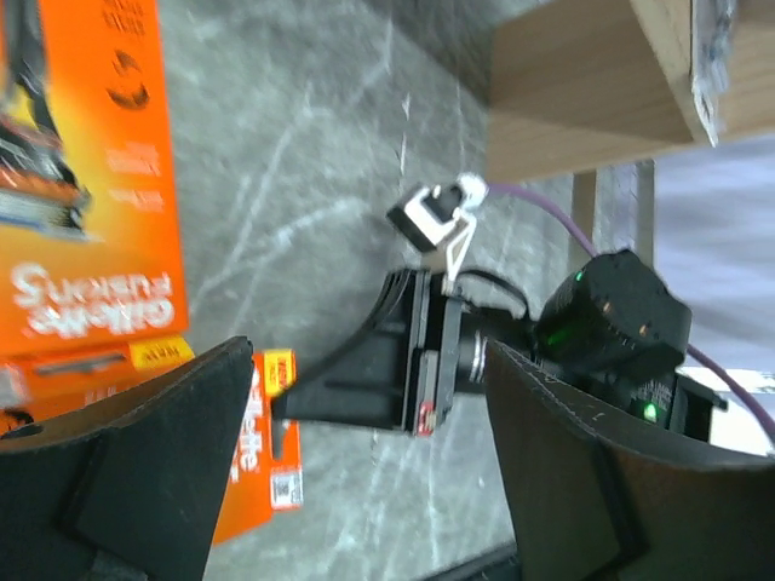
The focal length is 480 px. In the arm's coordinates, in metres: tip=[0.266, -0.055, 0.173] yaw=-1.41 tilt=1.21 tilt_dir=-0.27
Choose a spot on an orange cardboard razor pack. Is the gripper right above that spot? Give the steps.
Orange cardboard razor pack: at (90, 236)
Spot straight below the gripper: (176, 349)
Error right in the picture ≈ -0.045 m
Error up in the picture ≈ 0.051 m
Picture right, in the arm's axes = (cos(yaw), sin(yaw)) = (cos(-1.41), sin(-1.41)) = (0.160, -0.987)
Picture up, in the arm's axes = (-sin(yaw), cos(yaw)) = (0.987, 0.160)
Move = error right × picture right + error up × picture up = -0.045 × (0.160, -0.987) + 0.051 × (0.987, 0.160) = (0.043, 0.053) m
Target = tip + move = (0.266, -0.055) + (0.043, 0.053) = (0.309, -0.002) m
Distance to move = √(0.043² + 0.053²) = 0.068 m
Lined up (within 0.02 m)? 0.068 ≥ 0.02, so no
